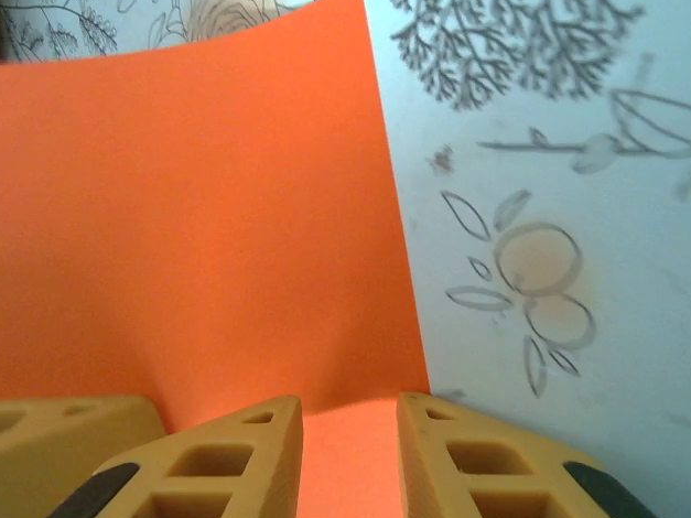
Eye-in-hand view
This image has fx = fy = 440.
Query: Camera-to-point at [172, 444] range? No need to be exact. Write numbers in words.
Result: seventy millimetres
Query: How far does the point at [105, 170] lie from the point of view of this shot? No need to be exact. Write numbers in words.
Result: one hundred thirteen millimetres
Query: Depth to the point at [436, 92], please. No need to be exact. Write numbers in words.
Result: seventy millimetres
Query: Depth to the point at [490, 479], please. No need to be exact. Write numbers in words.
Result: sixty millimetres
